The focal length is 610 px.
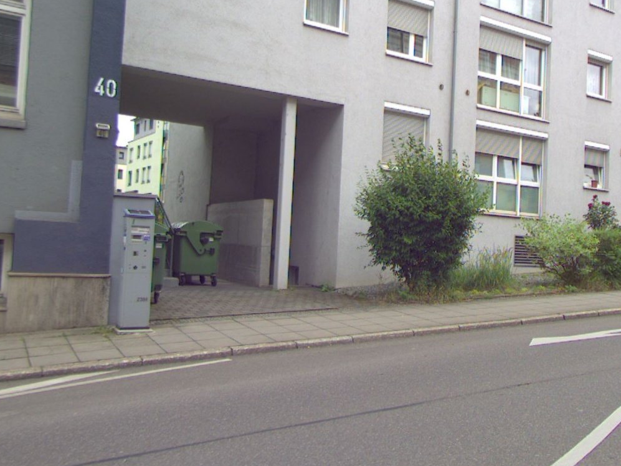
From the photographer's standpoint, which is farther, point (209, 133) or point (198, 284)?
point (209, 133)

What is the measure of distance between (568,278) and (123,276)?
10.9 metres

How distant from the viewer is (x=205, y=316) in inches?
391

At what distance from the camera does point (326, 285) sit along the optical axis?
14189mm

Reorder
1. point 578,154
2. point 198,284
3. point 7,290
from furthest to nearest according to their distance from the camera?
1. point 578,154
2. point 198,284
3. point 7,290

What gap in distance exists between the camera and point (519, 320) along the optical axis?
10.4 meters

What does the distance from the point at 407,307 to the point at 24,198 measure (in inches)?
254

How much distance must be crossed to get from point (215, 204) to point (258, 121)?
2.61m

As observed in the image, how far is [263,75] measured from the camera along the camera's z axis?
529 inches

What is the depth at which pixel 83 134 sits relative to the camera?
9.23 m

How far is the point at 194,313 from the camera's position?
398 inches

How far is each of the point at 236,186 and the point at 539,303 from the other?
10.1 m

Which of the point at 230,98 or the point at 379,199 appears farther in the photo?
the point at 230,98

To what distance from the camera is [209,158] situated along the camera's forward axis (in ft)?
60.6

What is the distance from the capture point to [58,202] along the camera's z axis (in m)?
9.24

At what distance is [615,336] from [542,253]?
6.13 m

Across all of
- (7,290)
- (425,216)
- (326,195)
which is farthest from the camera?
(326,195)

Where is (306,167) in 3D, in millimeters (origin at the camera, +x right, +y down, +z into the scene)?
(-75, -1610, 15711)

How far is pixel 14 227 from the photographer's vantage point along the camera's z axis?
884 cm

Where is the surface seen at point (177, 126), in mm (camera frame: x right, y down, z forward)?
(-4609, -3601, 21619)

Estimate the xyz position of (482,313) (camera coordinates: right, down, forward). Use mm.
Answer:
(3016, 1351, 10604)

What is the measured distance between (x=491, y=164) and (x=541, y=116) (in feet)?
7.59
